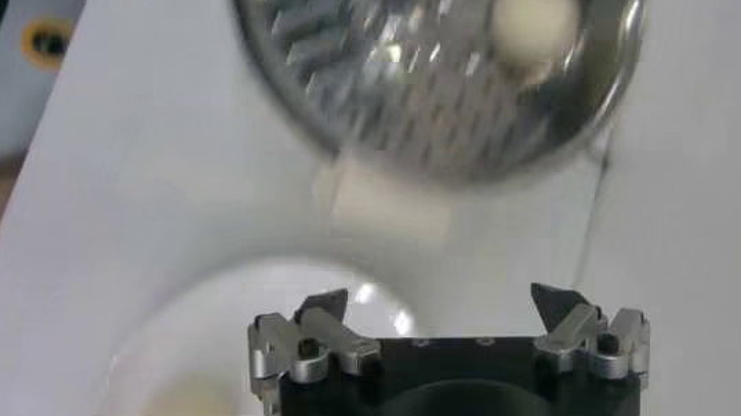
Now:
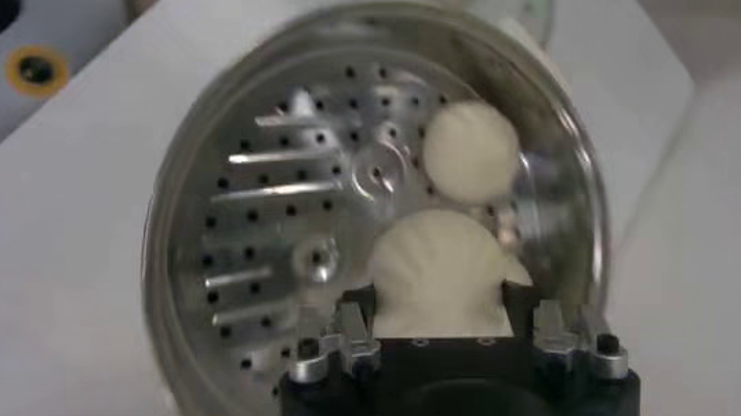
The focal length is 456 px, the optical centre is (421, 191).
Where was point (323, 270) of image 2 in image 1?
[384, 32]
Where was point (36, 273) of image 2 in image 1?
[147, 145]
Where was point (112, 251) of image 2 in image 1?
[197, 112]
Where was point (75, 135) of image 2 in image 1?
[122, 19]
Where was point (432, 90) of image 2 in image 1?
out of view
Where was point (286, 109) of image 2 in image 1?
out of view
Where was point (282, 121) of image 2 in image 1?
out of view
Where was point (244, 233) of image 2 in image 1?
[307, 11]
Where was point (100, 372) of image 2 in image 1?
[231, 213]
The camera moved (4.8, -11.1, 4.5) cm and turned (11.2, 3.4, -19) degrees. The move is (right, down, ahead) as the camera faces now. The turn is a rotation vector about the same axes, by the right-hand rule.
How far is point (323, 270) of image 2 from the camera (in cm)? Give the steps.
Same point in image 1: (384, 32)
Lens distortion: small
With the camera's turn undone = (384, 32) rotated by (-11.2, -3.4, 19) degrees = (397, 117)
Shift in y = 117 - 270 = -153 px
Pixels from centre = 117 - 191 = -74 px
Depth = (focal length * move down - pixels from centre * move ahead) / shift = (456 * (-11.1) - (-74) * 4.5) / (-153) = (-5061.6 - (-333)) / (-153) = -4728.6 / (-153) = 30.9 cm
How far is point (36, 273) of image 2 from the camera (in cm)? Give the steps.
Same point in image 1: (147, 145)
Lens distortion: small
With the camera's turn undone = (147, 145) rotated by (-11.2, -3.4, 19) degrees = (131, 140)
Shift in y = 140 - 273 = -133 px
Pixels from centre = 140 - 191 = -51 px
Depth = (focal length * move down - pixels from centre * move ahead) / shift = (456 * (-11.1) - (-51) * 4.5) / (-133) = (-5061.6 - (-229.5)) / (-133) = -4832.1 / (-133) = 36.3 cm
